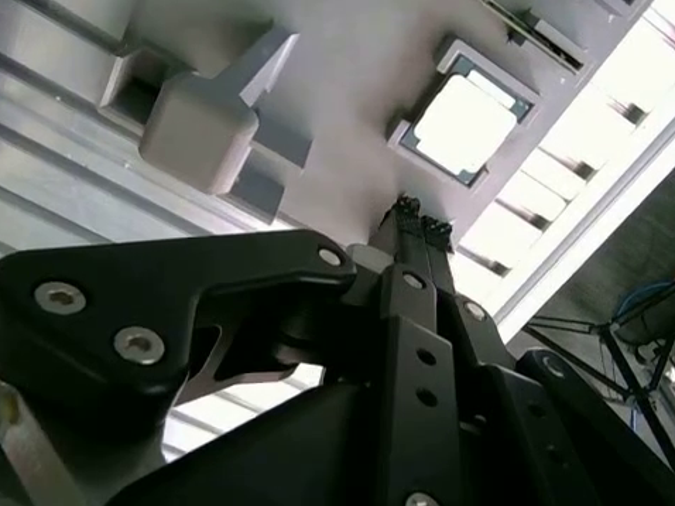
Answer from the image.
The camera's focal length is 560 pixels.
which one is more distant the spot at pixel (215, 95) or the spot at pixel (106, 137) The spot at pixel (106, 137)
How far away does the spot at pixel (127, 160) sit from the point where this was shot? 33.9 centimeters
Measure the straight-line distance from the spot at pixel (127, 160) to the spot at pixel (106, 137). 1.7 centimeters
